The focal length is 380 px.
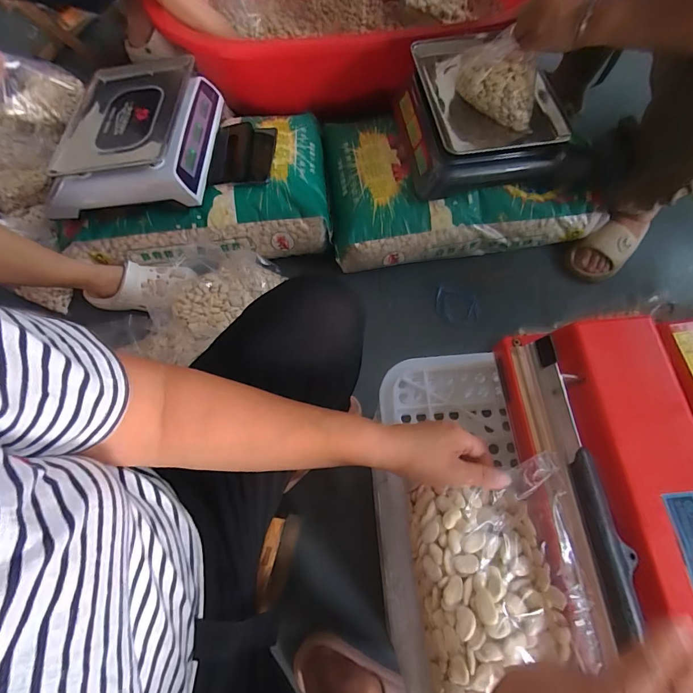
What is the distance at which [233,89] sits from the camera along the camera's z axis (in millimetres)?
953

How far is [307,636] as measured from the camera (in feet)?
2.085

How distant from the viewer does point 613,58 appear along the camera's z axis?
0.869 m

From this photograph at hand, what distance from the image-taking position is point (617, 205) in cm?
77.8

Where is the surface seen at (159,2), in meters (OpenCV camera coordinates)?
(-0.410, -0.753, 0.826)

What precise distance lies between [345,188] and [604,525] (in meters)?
0.757

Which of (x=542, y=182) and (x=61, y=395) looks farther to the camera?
(x=542, y=182)

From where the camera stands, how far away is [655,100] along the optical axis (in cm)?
63.2

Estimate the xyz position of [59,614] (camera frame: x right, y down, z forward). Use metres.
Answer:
(-0.141, 0.131, 0.185)

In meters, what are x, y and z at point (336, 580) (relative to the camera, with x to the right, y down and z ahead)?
(-0.018, 0.427, 0.690)

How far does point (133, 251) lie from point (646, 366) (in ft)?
2.987

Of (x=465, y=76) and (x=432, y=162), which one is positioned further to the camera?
(x=432, y=162)

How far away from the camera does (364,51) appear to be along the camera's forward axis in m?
0.825

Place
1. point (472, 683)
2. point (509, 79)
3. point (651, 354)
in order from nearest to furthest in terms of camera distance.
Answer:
point (472, 683) < point (651, 354) < point (509, 79)

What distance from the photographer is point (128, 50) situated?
1084 mm

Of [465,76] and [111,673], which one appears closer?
[111,673]

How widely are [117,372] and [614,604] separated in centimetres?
41.6

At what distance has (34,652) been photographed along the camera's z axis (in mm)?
172

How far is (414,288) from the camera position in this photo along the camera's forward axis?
84.0 cm

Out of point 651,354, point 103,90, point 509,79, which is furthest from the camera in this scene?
point 103,90

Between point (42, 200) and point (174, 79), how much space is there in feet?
1.441

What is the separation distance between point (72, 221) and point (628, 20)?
103.5cm

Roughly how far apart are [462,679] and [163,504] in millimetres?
293
